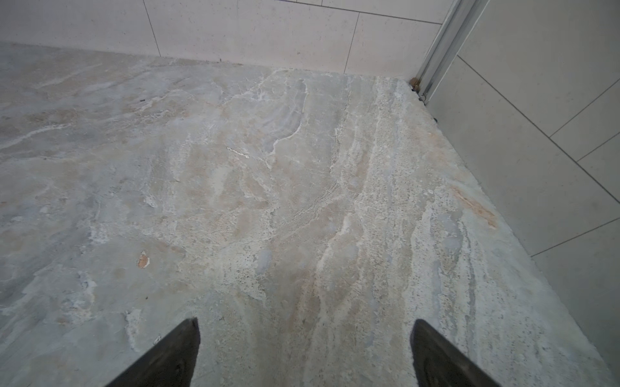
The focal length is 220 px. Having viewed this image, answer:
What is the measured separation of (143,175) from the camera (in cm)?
20.4

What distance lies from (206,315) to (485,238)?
25.8 centimetres

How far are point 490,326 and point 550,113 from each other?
24.5 cm

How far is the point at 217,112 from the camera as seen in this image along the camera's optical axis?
271 mm

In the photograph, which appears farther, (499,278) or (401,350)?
(499,278)

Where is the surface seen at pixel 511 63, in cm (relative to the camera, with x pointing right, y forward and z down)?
(27.8, 28.6, -17.8)

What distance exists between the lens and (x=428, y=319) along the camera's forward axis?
164 mm

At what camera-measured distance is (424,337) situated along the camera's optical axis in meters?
0.079

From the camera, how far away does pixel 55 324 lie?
134mm

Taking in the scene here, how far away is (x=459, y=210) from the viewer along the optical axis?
0.230m

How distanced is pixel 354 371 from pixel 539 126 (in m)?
0.333

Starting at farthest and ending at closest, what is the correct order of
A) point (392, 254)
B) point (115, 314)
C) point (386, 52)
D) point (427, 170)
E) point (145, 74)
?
point (386, 52)
point (145, 74)
point (427, 170)
point (392, 254)
point (115, 314)

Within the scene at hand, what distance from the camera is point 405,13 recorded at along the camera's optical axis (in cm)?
34.2

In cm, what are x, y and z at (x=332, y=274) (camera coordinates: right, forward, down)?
(2.7, 17.5, 5.0)

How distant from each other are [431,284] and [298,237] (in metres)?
0.117

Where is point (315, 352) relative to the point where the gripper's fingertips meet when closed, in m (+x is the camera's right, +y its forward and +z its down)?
(0.012, 0.050, 0.038)

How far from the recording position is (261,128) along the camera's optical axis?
0.868ft

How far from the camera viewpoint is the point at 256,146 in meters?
0.245

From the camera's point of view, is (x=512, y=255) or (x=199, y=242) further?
(x=512, y=255)

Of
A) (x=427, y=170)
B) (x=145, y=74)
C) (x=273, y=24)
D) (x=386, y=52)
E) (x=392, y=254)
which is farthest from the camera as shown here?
(x=386, y=52)

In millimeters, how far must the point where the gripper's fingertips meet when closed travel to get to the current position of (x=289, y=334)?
61

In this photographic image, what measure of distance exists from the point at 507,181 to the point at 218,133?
1.231 feet

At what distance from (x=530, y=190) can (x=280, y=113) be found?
323 millimetres

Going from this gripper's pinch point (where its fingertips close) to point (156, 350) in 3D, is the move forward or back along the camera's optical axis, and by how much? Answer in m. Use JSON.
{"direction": "back", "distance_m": 0.021}

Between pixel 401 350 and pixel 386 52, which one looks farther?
pixel 386 52

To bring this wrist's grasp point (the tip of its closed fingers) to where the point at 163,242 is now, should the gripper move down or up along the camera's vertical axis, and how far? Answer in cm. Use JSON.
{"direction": "up", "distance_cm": 2.6}

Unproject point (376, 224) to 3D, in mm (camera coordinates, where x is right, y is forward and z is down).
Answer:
(74, 207, 15)
